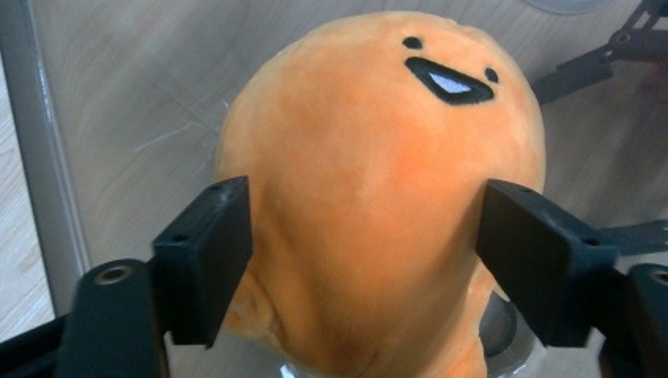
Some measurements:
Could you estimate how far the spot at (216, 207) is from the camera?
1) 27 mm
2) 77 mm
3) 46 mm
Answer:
2) 77 mm
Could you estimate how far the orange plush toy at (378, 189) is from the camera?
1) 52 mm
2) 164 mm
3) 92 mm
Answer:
3) 92 mm
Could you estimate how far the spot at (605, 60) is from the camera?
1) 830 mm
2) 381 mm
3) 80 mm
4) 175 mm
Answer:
4) 175 mm
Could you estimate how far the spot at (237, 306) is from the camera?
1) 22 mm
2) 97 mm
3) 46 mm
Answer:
2) 97 mm
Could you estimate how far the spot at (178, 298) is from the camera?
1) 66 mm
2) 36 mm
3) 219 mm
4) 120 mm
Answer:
1) 66 mm
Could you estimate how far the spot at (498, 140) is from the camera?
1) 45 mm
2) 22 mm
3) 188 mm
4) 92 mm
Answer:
4) 92 mm
